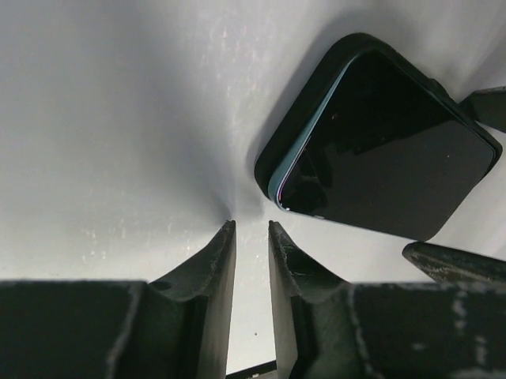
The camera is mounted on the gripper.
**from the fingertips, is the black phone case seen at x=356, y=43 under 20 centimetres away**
yes

